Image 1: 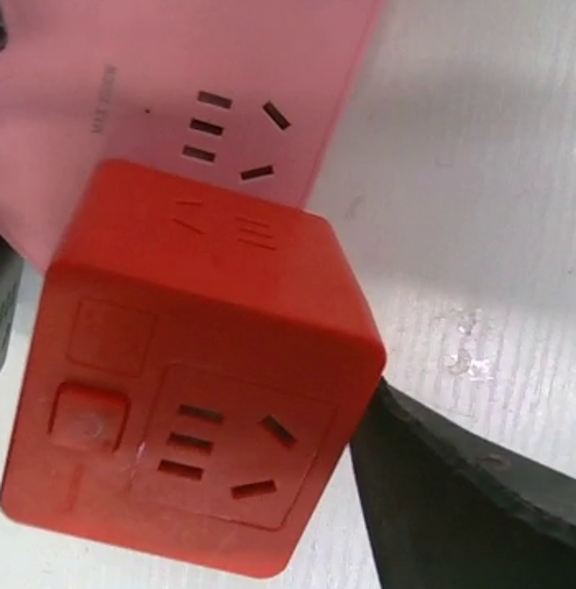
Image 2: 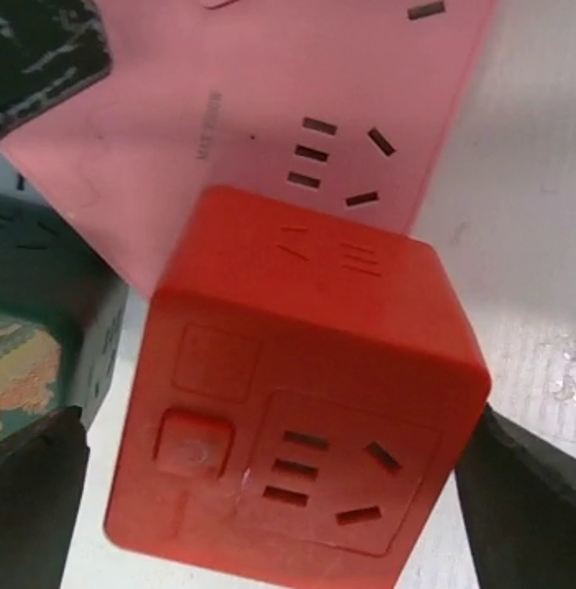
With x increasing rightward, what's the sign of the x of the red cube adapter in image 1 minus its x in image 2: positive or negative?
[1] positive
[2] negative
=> 2
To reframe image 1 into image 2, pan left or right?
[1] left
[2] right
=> 1
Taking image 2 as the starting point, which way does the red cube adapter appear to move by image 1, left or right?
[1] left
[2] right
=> 1
